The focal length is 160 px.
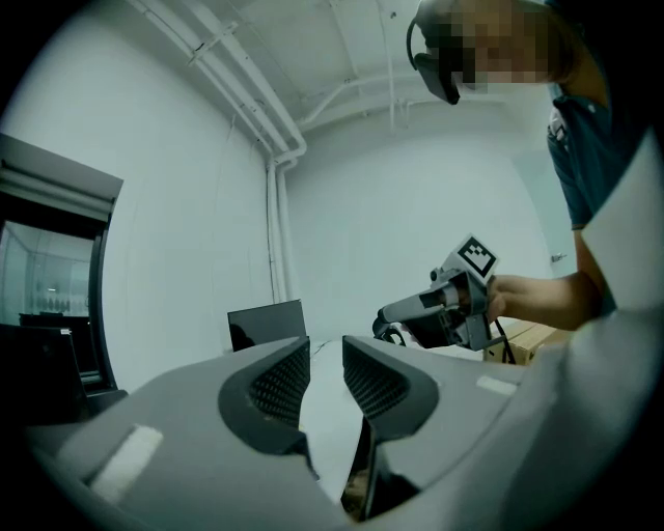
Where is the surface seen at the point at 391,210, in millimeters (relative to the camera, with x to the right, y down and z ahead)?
(625, -545, 1486)

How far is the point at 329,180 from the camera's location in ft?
5.603

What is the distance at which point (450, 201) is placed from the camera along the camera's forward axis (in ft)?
4.397

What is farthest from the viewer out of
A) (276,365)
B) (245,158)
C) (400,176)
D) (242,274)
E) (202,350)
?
(400,176)

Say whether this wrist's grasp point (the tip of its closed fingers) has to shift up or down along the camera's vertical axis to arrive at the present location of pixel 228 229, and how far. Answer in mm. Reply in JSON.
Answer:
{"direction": "up", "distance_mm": 278}

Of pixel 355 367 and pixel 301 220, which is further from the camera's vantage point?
pixel 301 220

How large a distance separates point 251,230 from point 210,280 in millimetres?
550

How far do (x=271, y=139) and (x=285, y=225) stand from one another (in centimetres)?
99.7

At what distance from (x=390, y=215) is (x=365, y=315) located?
3.365 ft

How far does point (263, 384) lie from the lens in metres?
0.063

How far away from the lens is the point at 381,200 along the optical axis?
4.996 feet

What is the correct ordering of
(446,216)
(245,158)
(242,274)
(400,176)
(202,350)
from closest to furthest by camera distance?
1. (202,350)
2. (242,274)
3. (245,158)
4. (446,216)
5. (400,176)

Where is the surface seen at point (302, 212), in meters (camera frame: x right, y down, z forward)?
(-0.319, -0.591, 1.730)

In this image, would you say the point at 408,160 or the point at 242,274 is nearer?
the point at 242,274

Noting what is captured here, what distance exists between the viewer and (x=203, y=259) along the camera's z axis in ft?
2.329

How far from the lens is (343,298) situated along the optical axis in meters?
1.491

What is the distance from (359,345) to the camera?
0.309 ft

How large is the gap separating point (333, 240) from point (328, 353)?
1057mm

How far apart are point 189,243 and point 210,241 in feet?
0.447

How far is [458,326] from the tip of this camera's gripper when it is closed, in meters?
0.195

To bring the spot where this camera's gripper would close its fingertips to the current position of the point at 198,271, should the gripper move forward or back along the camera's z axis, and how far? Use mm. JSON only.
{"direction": "forward", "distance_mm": 558}

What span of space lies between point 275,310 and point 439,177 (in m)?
2.025

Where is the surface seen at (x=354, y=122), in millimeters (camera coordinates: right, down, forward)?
(344, -2010, 1772)

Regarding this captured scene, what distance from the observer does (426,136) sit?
1479mm

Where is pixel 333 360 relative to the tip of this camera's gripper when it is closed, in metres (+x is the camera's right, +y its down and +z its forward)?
(0.016, 0.641, 0.901)

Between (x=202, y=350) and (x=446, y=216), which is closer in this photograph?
(x=202, y=350)

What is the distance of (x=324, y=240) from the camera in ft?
5.294
